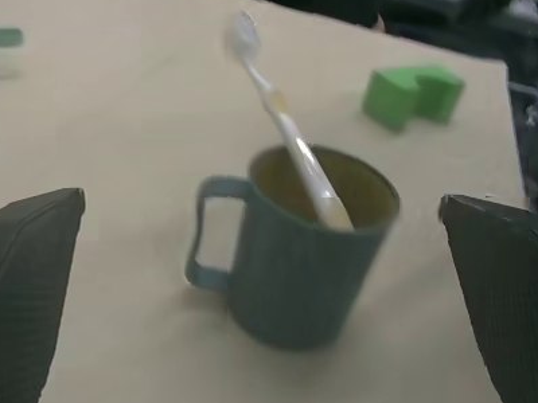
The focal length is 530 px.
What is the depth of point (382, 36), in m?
0.804
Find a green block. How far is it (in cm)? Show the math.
Pixel: (425, 92)
Edge pixels: (363, 102), (461, 94)
Apparent span = √((461 - 363)² + (102 - 94)²) = 98 px
True span ≈ 10.4 cm
Distance = focal length · true span / apparent span = 530 · 10.4 / 98 = 56.2 cm
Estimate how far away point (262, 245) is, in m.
0.269
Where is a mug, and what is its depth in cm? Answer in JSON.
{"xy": [291, 286], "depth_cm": 26.9}
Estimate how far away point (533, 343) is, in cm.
7.2
